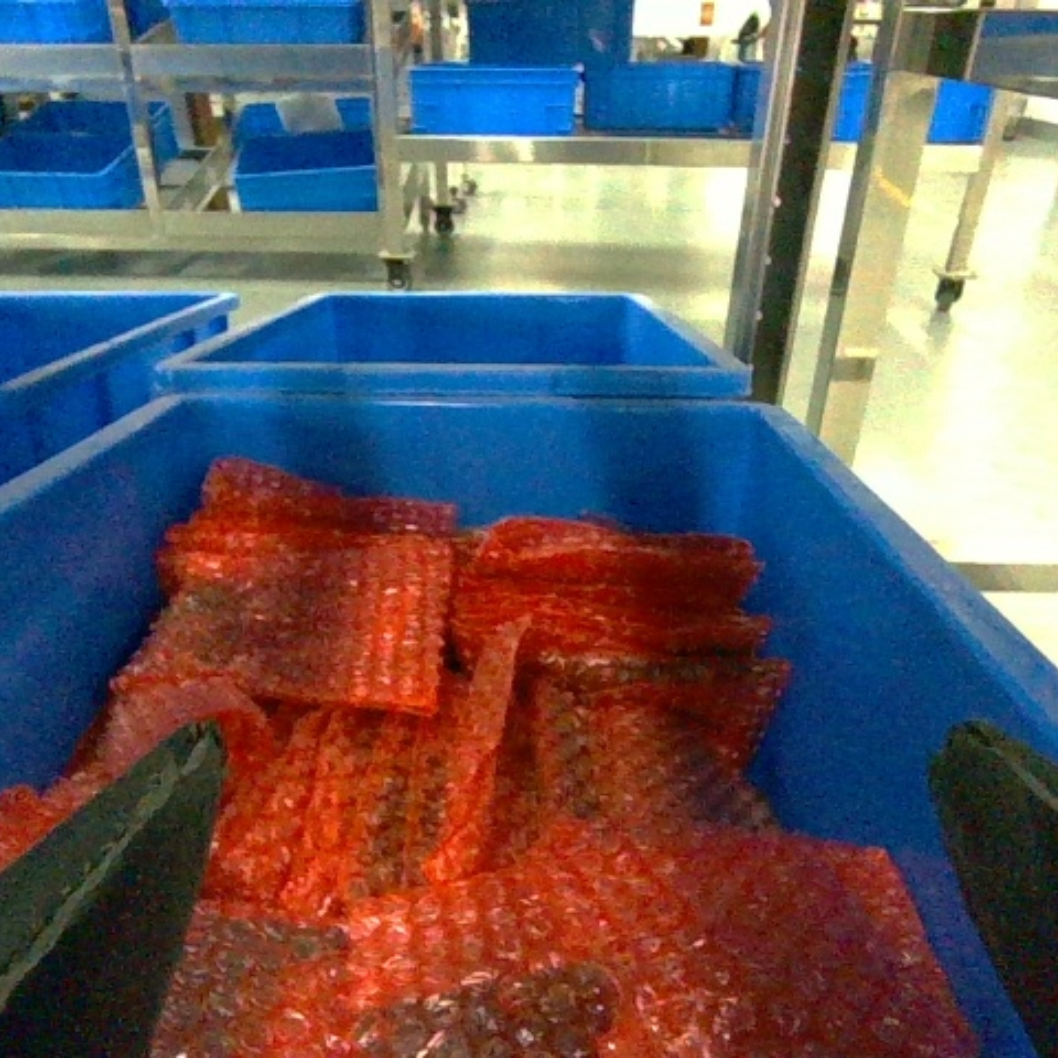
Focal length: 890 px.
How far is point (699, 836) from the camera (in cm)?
26.0
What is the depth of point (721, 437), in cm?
50.3
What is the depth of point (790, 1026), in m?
0.201
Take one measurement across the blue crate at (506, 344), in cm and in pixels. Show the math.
True size ≈ 35.6 cm
Opposite edges: (206, 342), (715, 346)
Apparent size = √((715 - 206)² + (346 - 342)²) = 509 px
